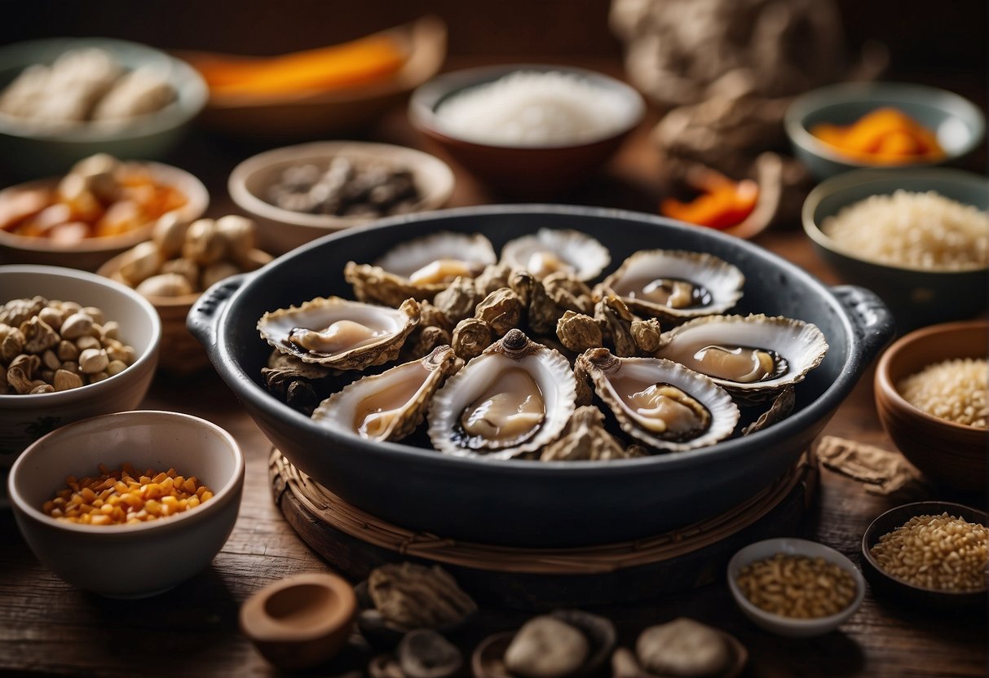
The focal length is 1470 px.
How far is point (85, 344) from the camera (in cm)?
75.6
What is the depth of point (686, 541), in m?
0.683
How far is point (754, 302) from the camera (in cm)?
80.7
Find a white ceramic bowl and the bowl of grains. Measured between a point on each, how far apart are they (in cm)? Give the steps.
White ceramic bowl: pixel (129, 543), depth ≈ 64.6 cm
Bowl of grains: pixel (527, 124), depth ≈ 109.3 cm
Offset across the image ≈ 31.1 cm
Depth offset = 109.3 - 64.6 = 44.7 cm
Distance = √(offset across the image² + depth offset²) = √(31.1² + 44.7²) = 54.5 cm
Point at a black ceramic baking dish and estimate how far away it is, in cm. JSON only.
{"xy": [524, 482], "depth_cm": 62.8}
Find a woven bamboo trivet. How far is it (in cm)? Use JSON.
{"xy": [534, 556], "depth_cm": 67.1}
